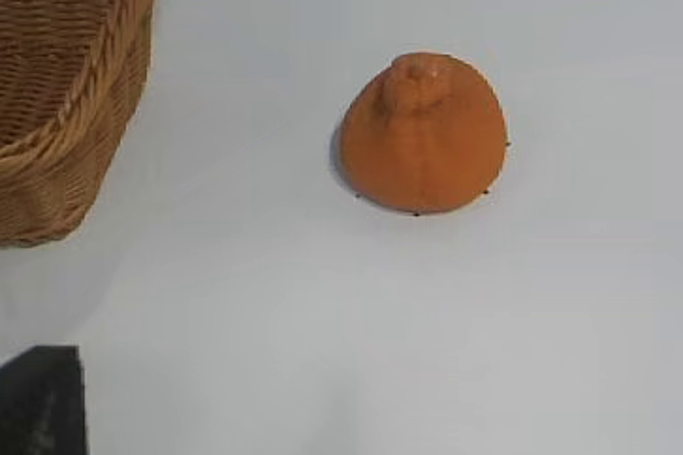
Question: How broad is the orange?
Answer: Close to 8.2 centimetres.

Question: Could you check which is nearer to the camera, the tabletop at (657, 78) or the orange?
Answer: The closer one is the orange.

